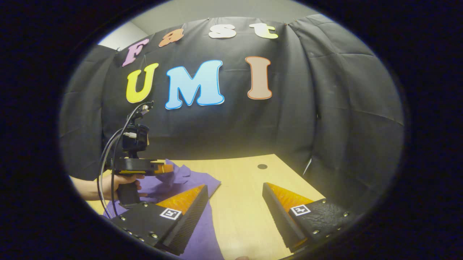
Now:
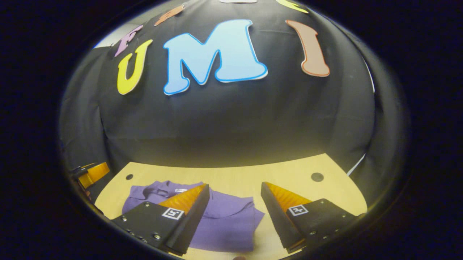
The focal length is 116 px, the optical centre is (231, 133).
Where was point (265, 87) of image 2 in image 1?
[223, 108]
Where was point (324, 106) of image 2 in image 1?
[266, 119]
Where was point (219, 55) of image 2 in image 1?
[200, 88]
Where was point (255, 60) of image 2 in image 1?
[218, 93]
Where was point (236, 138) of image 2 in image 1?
[206, 138]
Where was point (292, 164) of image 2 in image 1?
[245, 158]
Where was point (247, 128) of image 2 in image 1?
[213, 132]
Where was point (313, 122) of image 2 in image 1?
[257, 129]
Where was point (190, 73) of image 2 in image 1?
[183, 97]
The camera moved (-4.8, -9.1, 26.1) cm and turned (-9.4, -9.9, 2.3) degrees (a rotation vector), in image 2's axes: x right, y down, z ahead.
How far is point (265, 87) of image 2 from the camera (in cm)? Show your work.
In image 1: (223, 108)
Lens distortion: too large to triangulate
Depth ≈ 31.7 cm
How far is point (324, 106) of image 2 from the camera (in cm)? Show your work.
In image 1: (266, 119)
Lens distortion: too large to triangulate
Depth ≈ 32.5 cm
